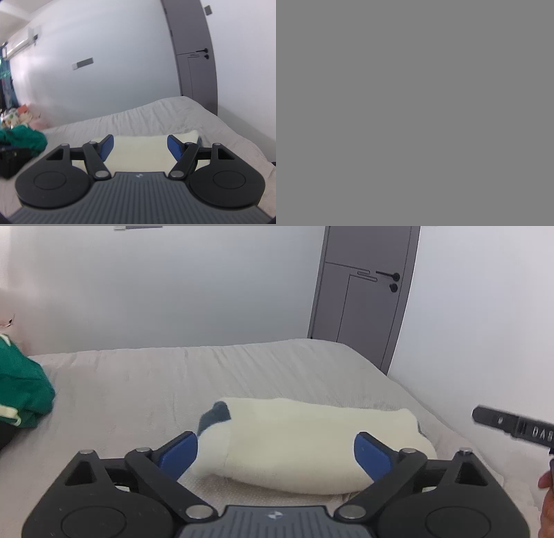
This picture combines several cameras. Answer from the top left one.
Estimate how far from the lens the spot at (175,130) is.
611mm.
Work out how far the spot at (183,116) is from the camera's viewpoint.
722mm.
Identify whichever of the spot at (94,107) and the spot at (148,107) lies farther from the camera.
The spot at (94,107).
